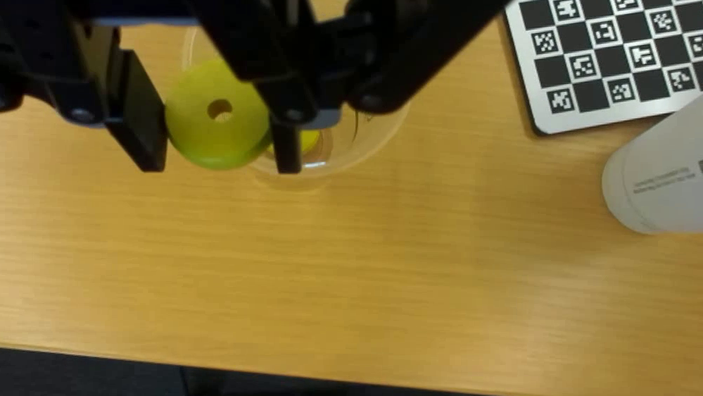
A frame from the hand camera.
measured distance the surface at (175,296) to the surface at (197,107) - 0.156 metres
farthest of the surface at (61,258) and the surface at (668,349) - the surface at (668,349)
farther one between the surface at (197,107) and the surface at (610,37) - the surface at (610,37)
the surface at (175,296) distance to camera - 0.284 metres
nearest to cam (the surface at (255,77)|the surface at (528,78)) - the surface at (255,77)
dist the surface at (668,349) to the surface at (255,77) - 0.322 metres
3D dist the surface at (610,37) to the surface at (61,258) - 0.363 metres
